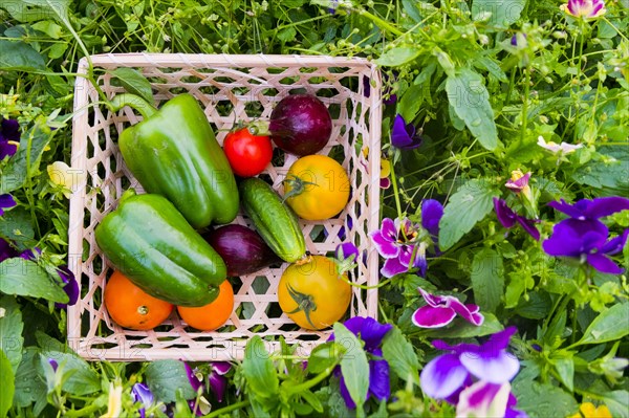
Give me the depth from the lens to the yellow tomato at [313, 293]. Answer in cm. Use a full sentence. The distance from the camera to the yellow tomato at [313, 293] is 75.6 cm.
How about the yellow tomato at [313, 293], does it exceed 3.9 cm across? Yes.
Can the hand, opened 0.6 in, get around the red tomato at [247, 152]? No.
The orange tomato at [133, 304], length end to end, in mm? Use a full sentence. The span of the orange tomato at [133, 304] along its longest direction is 49 mm.
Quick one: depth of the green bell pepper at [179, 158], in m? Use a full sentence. The camera sees the green bell pepper at [179, 158] at a depth of 0.742 m.
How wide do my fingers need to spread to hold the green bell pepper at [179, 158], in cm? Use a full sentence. To fit around the green bell pepper at [179, 158], the fingers should spread 6.6 cm.
